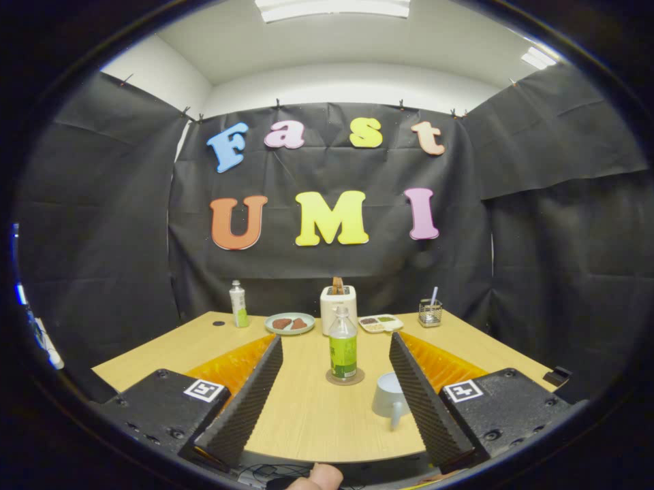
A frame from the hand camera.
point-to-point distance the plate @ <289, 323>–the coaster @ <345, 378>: 46 cm.
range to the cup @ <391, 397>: 26 cm.
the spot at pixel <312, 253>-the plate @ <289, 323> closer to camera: The plate @ <289, 323>.
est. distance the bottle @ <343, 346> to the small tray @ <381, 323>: 40 cm.
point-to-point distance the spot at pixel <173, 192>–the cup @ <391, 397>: 141 cm.
